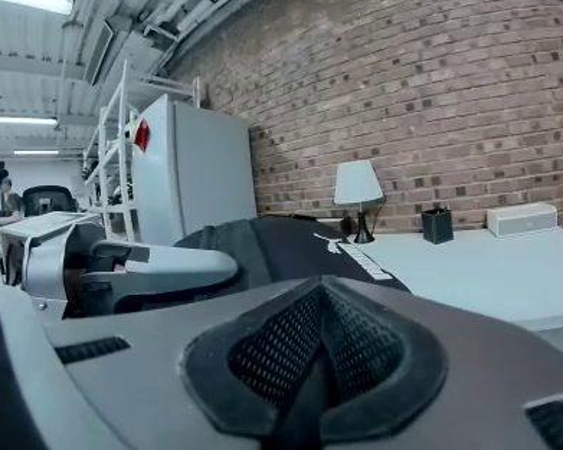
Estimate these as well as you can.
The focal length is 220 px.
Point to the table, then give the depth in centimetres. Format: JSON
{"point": [509, 273], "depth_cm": 39.7}

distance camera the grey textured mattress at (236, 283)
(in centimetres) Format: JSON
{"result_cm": null}

